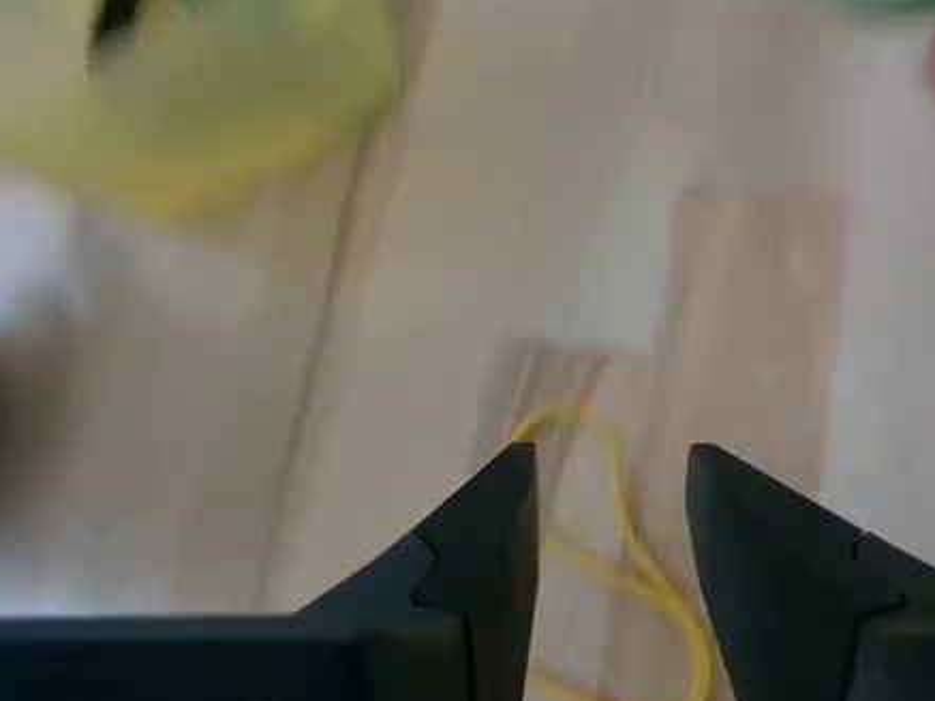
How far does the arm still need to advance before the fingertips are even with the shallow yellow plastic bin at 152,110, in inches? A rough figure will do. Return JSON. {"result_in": 4}
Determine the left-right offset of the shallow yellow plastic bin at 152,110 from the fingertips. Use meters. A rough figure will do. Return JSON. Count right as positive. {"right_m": -0.12}
